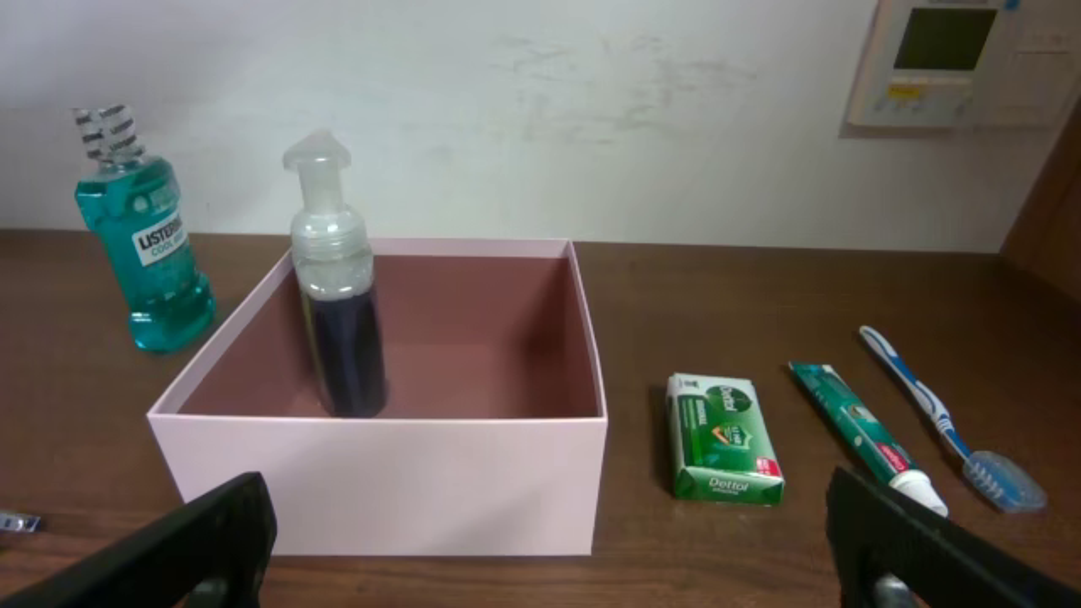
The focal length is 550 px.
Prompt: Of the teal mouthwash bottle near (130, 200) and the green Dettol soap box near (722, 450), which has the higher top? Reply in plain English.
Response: It's the teal mouthwash bottle.

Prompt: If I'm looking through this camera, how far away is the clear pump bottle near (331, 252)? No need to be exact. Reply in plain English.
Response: About 0.31 m from the camera.

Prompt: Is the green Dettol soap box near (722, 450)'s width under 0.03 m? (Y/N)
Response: N.

